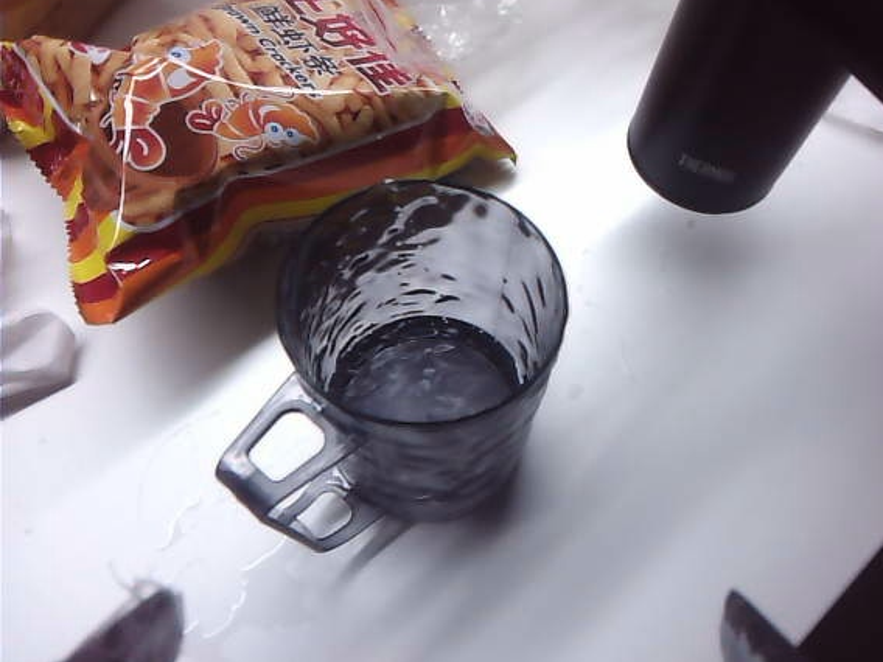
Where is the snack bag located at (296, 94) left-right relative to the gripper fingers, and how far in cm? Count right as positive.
-7.2
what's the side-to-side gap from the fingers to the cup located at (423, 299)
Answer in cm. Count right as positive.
-2.3
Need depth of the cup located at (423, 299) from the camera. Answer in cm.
24.6
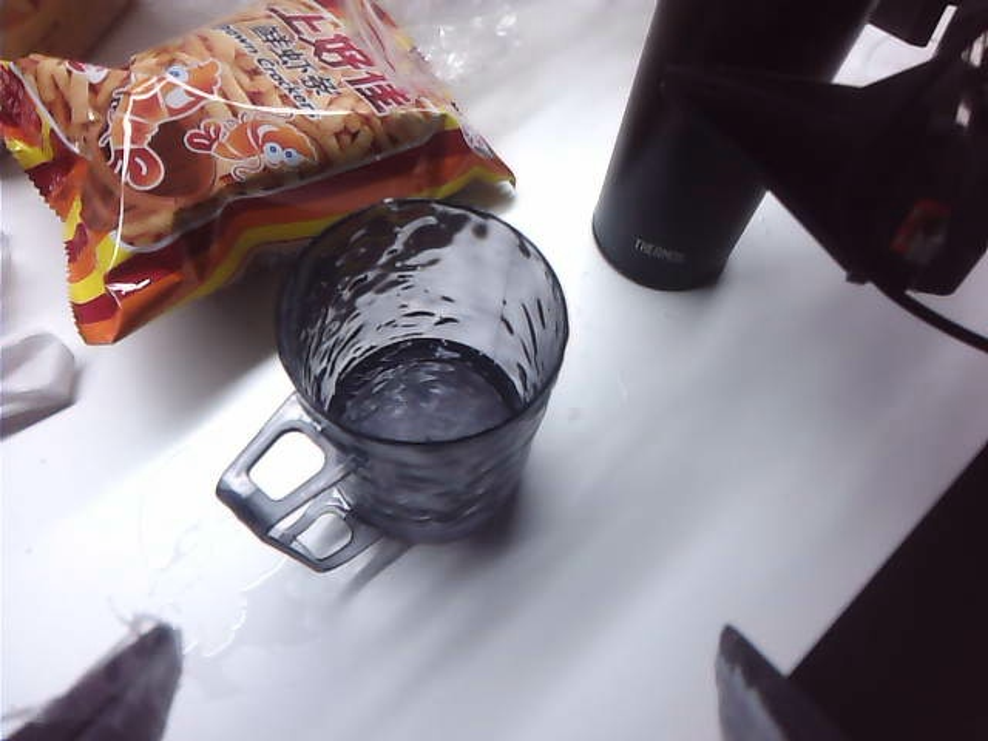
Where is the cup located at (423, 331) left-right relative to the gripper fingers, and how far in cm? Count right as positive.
-2.2
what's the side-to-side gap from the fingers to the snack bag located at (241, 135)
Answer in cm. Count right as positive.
-8.5
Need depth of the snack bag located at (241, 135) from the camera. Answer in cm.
24.6
